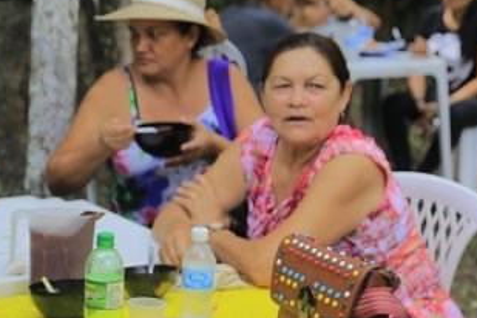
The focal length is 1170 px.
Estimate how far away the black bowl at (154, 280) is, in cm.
278.3
